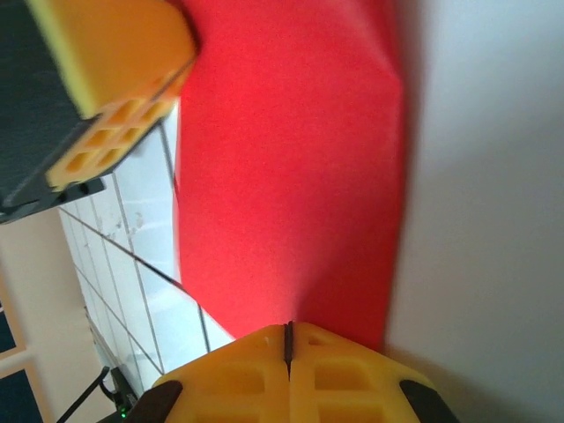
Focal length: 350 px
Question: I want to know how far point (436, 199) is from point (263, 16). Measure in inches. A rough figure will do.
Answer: Approximately 2 inches.

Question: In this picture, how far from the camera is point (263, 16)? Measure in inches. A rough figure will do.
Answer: Approximately 3 inches.

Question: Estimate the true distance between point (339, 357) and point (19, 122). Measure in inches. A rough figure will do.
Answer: Approximately 4 inches.

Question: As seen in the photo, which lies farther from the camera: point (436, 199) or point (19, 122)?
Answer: Point (19, 122).

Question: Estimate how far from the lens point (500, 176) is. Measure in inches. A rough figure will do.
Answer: Approximately 2 inches.

